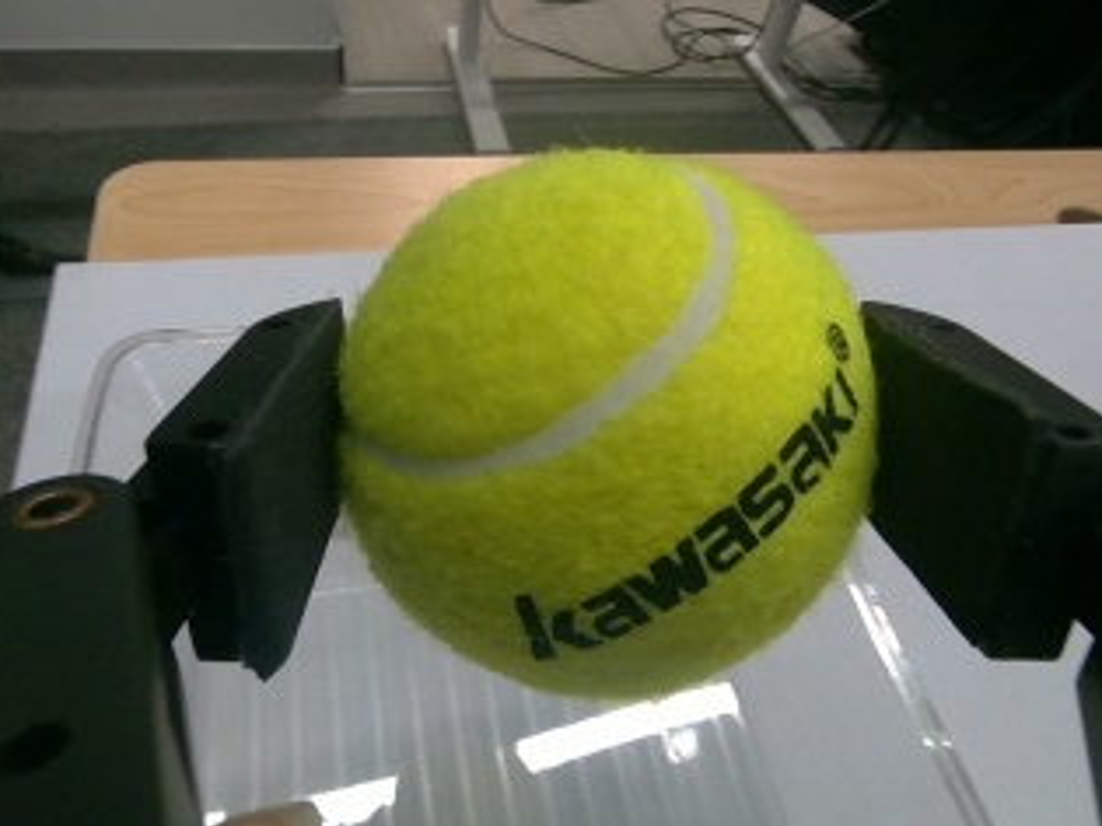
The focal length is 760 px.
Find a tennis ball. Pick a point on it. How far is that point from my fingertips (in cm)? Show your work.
Where the fingertips would meet: at (582, 387), depth ~ 10.8 cm
Tennis ball: at (606, 376), depth ~ 8.0 cm
Forward = object depth - fingertip depth = 8.0 - 10.8 = -2.8 cm
Right of the fingertips ~ 0.1 cm
Down from the fingertips ~ 0.0 cm
Total distance = sqrt(forward**2 + right**2 + down**2) = sqrt((-2.8)**2 + 0.1**2 + 0.0**2) = 2.8 cm
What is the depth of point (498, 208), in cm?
9.1
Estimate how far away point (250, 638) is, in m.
0.082
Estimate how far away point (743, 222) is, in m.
0.090
